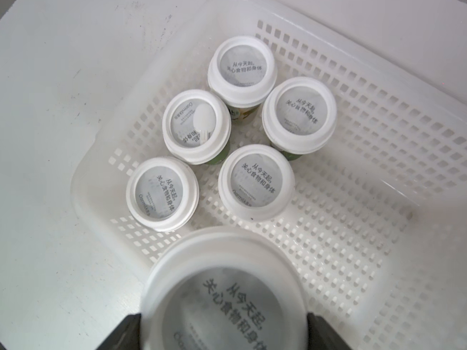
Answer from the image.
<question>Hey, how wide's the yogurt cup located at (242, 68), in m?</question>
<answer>About 0.067 metres.</answer>
